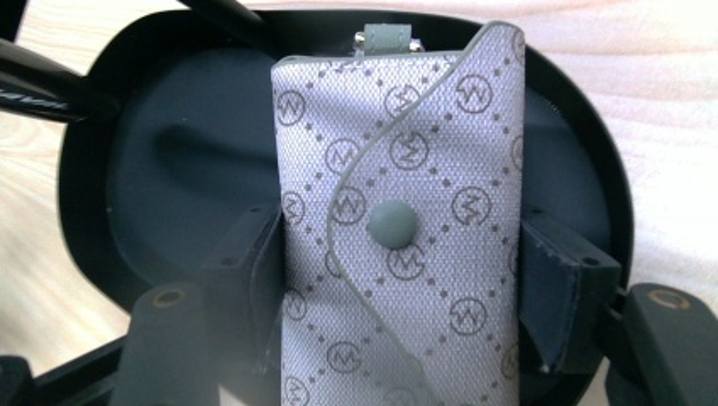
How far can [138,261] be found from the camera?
0.735 ft

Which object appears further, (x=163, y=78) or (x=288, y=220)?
(x=163, y=78)

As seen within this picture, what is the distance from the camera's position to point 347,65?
7.9cm

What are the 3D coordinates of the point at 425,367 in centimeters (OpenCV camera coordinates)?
(1.5, 3.7, 8.1)

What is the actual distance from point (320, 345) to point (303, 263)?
2.0 cm

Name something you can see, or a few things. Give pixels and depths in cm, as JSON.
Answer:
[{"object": "grey key pouch", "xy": [398, 170], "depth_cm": 7.8}]

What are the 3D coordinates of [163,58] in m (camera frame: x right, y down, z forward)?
(-0.122, -0.092, 0.230)

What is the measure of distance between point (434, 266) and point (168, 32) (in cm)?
21.4

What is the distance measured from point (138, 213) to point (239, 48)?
12.1 cm

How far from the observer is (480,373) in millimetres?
80

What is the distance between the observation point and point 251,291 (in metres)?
0.069

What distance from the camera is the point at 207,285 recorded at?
68mm

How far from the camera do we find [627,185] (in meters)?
0.089

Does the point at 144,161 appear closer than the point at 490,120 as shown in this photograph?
No

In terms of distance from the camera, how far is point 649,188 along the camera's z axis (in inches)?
4.37

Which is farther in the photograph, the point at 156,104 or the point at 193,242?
the point at 156,104

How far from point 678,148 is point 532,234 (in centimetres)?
7.0

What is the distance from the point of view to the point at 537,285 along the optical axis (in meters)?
0.077
